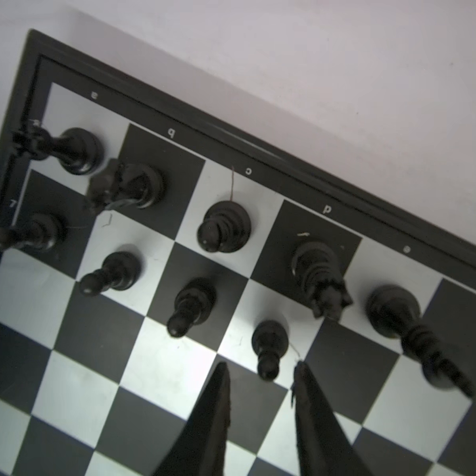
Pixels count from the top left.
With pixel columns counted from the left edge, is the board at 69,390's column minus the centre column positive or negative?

negative

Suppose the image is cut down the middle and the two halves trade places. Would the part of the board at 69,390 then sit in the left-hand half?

no

